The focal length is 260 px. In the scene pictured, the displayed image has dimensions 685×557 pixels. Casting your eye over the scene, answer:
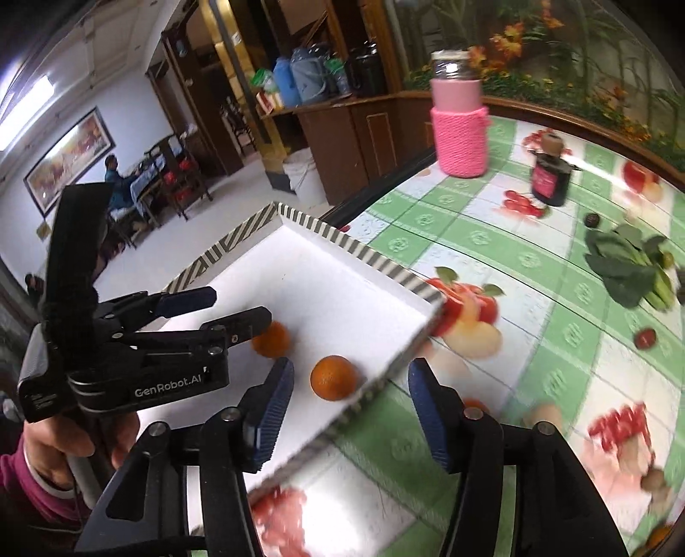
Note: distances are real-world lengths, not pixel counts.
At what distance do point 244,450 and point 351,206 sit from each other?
0.307m

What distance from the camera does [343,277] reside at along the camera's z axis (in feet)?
0.801

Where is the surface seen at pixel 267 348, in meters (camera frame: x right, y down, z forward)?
(-0.064, 0.041, 0.195)

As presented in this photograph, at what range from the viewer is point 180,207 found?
2.497m

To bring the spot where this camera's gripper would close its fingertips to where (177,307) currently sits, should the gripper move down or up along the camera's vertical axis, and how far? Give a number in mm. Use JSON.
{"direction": "up", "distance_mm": 26}

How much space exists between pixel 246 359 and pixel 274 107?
184.0cm

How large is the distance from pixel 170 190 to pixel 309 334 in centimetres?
308.5

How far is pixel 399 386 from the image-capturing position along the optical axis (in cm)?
17.8

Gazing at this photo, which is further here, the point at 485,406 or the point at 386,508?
the point at 485,406

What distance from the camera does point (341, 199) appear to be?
1.671 m

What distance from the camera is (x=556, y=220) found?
0.239 meters

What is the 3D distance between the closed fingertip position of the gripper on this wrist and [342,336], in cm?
7.9

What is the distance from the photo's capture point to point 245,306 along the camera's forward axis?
0.247m

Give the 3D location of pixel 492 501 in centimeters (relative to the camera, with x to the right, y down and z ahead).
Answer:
(3.2, 4.6, 3.8)

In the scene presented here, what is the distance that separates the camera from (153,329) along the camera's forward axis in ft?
0.789

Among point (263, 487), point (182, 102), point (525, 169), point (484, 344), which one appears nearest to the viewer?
point (263, 487)

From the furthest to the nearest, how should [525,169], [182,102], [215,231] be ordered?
[182,102]
[215,231]
[525,169]

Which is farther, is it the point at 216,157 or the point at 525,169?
the point at 216,157

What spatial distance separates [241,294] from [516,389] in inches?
10.33

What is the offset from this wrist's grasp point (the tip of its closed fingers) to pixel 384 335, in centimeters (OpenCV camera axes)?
(2.6, -0.5, 7.2)

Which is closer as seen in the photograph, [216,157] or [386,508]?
[386,508]

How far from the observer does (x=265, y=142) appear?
1825 mm

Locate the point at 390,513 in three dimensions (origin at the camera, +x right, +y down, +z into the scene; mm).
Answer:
(26, 136, 121)

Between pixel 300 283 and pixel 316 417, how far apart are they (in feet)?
0.420

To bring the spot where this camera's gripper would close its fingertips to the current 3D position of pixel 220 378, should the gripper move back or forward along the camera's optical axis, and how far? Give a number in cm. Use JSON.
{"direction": "back", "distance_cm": 2.1}

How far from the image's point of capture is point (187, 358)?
0.099 metres

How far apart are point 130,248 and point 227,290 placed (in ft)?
12.457
